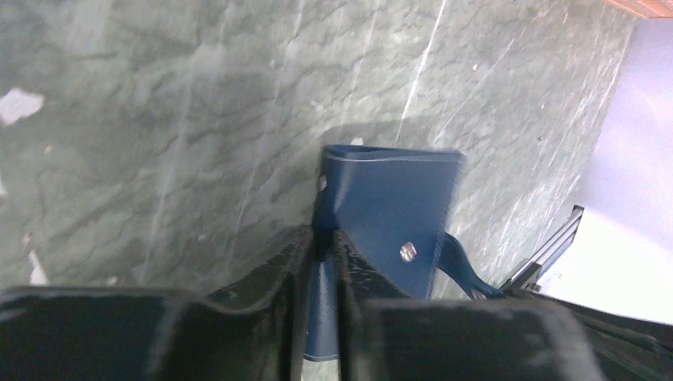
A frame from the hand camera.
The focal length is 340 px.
Q: Identify the one closer to the camera: the point at column 328, row 245 or the point at column 610, row 127. Use a full sentence.
A: The nearer to the camera, of the point at column 328, row 245 and the point at column 610, row 127, is the point at column 328, row 245.
Q: Range to the point at column 128, row 137? Use a full sentence.
A: The point at column 128, row 137 lies at roughly 0.093 metres from the camera.
Q: I want the one farther from the camera, the point at column 377, row 292 or the point at column 586, row 140. Use a full sentence.
A: Comparing how far the point at column 377, row 292 and the point at column 586, row 140 are from the camera, the farther is the point at column 586, row 140.
Q: Range to the point at column 159, row 209? Use a full sentence.
A: The camera's distance to the point at column 159, row 209 comes out to 0.106 metres.
Q: Using depth, how far is the point at column 610, row 127 from the point at column 377, row 292? Use a full sentence.
A: The distance from the point at column 610, row 127 to the point at column 377, row 292 is 0.600 metres.
Q: How far is the point at column 276, row 143 from me, looking through this camera? Use a full sentence.
A: From the lens, the point at column 276, row 143 is about 0.126 metres away.
Q: how far apart the point at column 276, row 143 and the point at column 128, row 137
Use a full sentence.
A: The point at column 128, row 137 lies at a distance from the point at column 276, row 143 of about 0.048 metres.
Q: I need the actual distance from the point at column 328, row 245 to the point at column 586, row 140, not the on-screen one. Use a full sentence.
A: The vector from the point at column 328, row 245 to the point at column 586, row 140 has a length of 0.444 metres.
